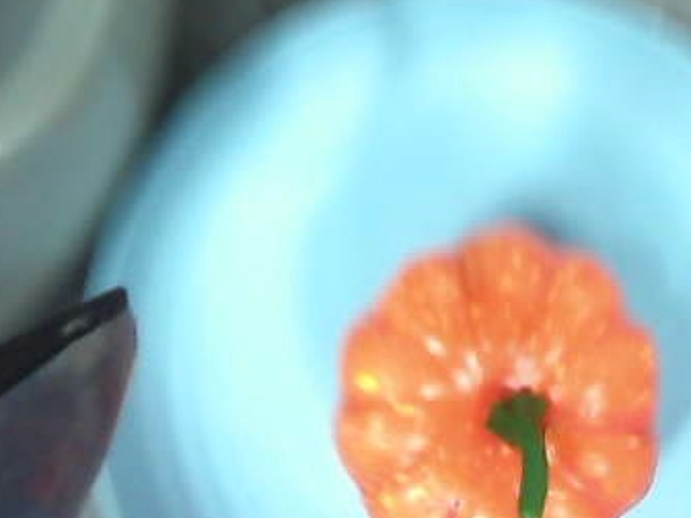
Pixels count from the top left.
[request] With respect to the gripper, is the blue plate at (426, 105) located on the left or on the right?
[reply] left
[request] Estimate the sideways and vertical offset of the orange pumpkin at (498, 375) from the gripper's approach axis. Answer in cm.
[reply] 1 right, 5 down
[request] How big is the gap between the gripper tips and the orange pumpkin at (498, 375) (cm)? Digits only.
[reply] 8
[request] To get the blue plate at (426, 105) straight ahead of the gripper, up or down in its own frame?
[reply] down
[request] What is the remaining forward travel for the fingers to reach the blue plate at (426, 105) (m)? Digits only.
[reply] 0.15
